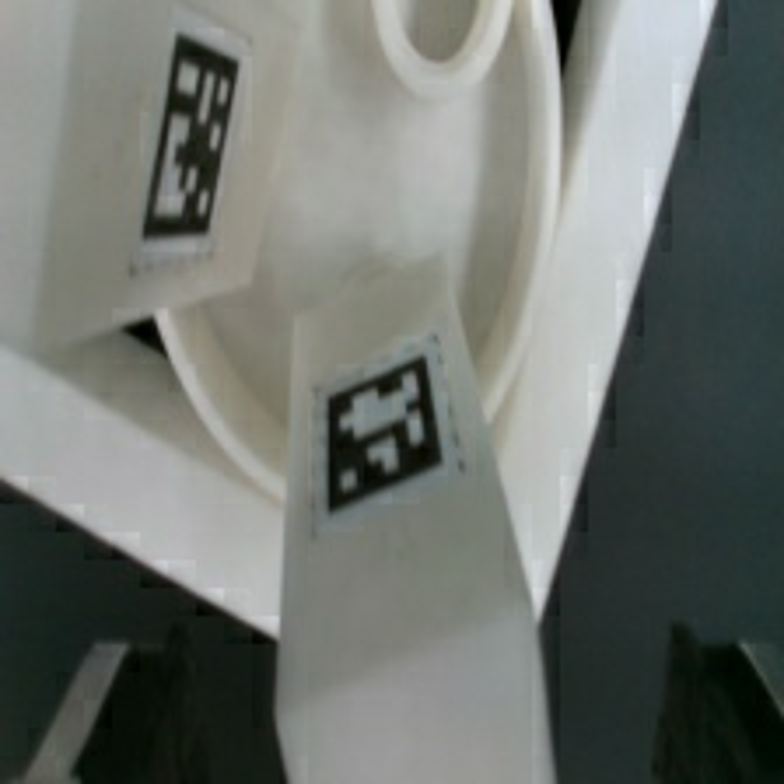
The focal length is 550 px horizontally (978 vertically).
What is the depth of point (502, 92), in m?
0.142
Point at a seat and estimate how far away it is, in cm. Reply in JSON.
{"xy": [334, 316], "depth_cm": 12.1}
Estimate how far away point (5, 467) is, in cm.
14.1
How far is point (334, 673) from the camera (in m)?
0.073
